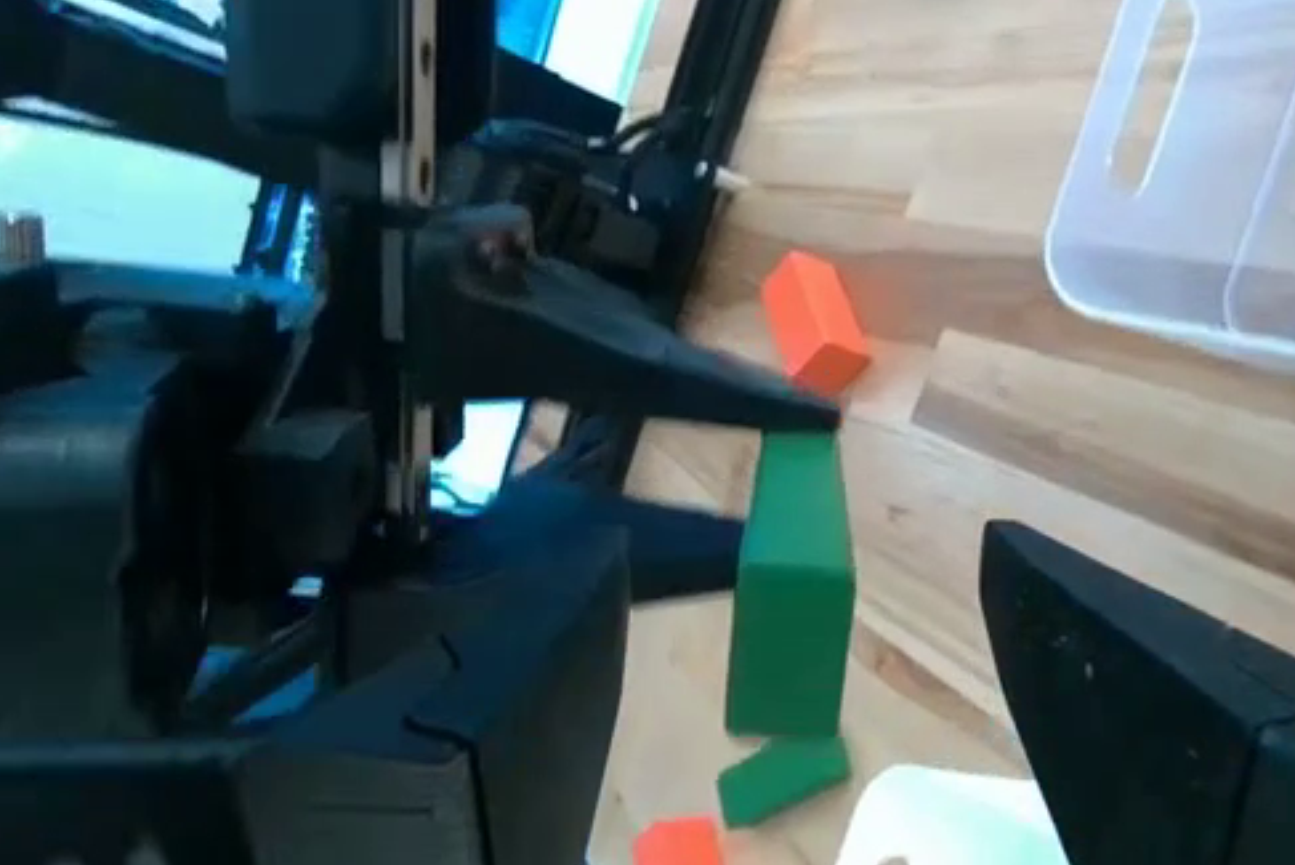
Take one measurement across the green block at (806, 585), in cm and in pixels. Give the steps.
Physical size: about 1.5 cm
Endpoints: (738, 580), (855, 590)
Size in pixels = sqrt((855 - 738)^2 + (590 - 580)^2) = 117 px
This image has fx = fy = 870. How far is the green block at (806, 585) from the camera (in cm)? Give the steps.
Distance from the camera = focal length * physical size / size in pixels = 870 * 1.5 / 117 = 11.2 cm
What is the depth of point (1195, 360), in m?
0.282
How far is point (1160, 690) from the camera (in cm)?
6.9
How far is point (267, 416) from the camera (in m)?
0.147
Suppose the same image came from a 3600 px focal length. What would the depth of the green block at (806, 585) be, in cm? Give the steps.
Distance from the camera = focal length * physical size / size in pixels = 3600 * 1.5 / 117 = 46.2 cm
